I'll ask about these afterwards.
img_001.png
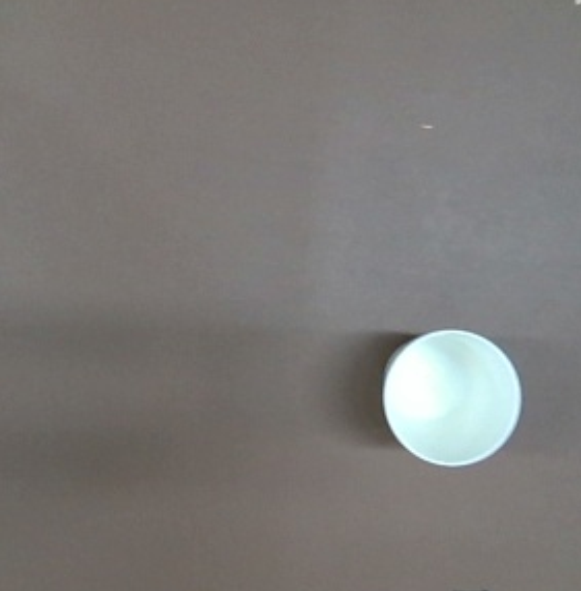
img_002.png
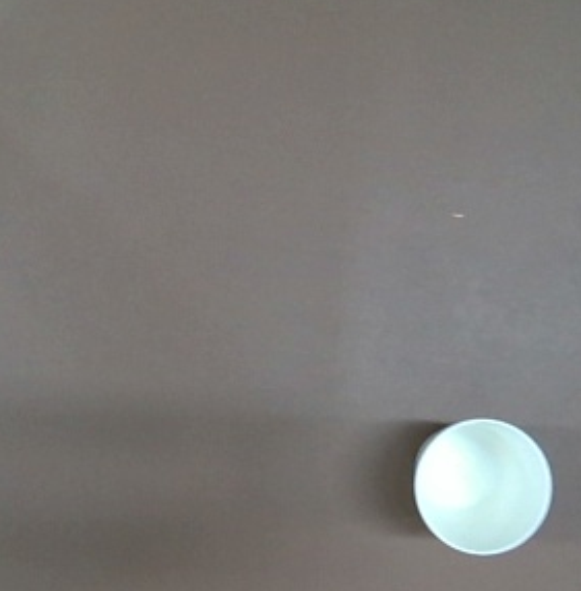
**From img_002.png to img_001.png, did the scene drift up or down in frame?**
up

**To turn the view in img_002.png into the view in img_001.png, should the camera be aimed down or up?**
down

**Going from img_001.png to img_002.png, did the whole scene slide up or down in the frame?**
down

